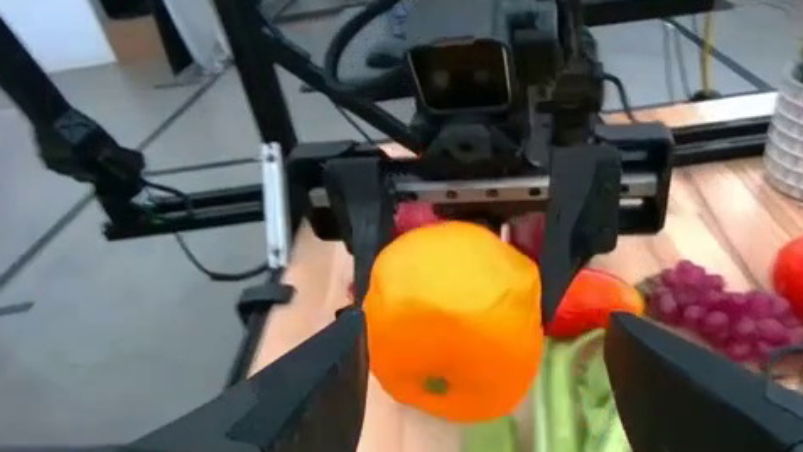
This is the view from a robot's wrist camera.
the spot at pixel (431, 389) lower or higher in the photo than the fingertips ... lower
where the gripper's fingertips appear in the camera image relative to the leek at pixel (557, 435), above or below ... above
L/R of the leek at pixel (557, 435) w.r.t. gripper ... right
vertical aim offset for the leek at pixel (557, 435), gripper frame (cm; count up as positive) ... -20.1
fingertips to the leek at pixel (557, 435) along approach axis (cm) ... 20.4
